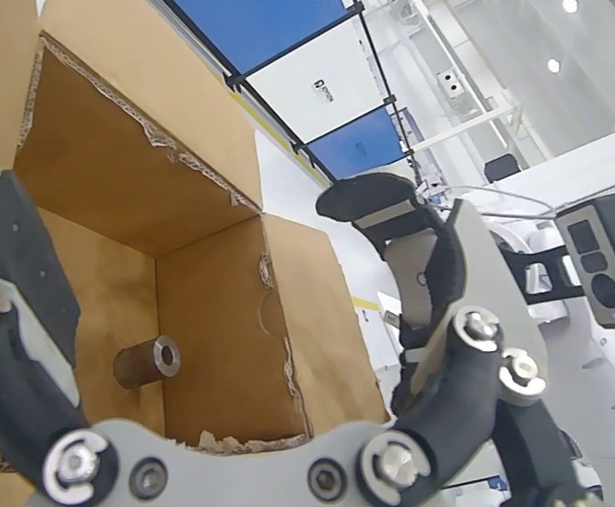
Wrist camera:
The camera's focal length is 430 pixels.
Relative to the camera, the box @ (122, 156) sits at a depth of 34.0 cm.
Seen from the camera, pixel (500, 339) lies at a depth of 8.9 cm.
Pixel (459, 167) sits 665.6 cm from the camera.
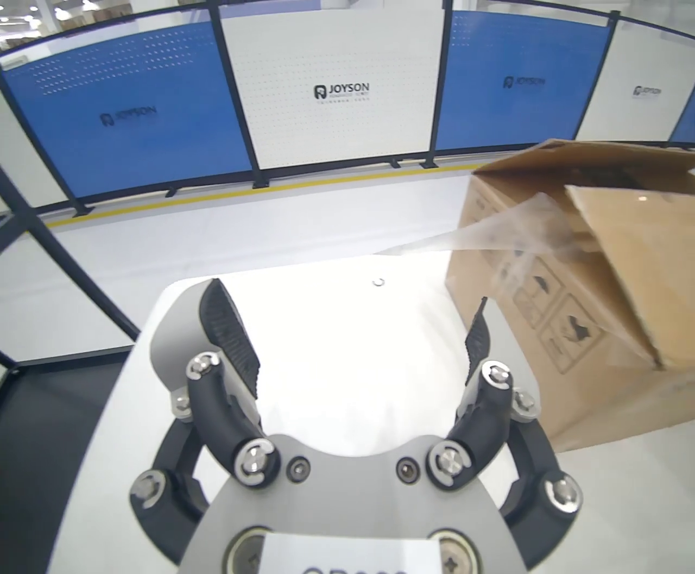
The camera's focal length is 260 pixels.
Relative to the camera, the box @ (576, 305) sits at a depth of 15.7 cm.
Seen from the camera, pixel (397, 79) lies at a depth of 183.5 cm.
Pixel (146, 189) sits 198.9 cm from the camera.
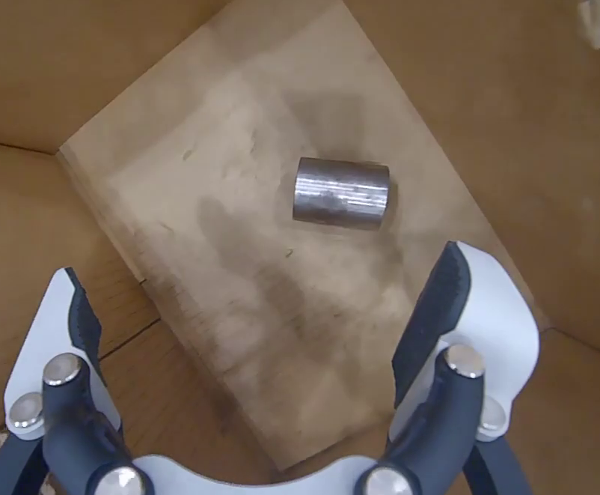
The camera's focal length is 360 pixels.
Relative to the camera, the short grey metal cylinder @ (341, 198) sits at a depth of 20.3 cm.
Seen from the camera, pixel (72, 70) lies at a depth of 18.9 cm.
Pixel (260, 381) sits 25.7 cm from the camera.
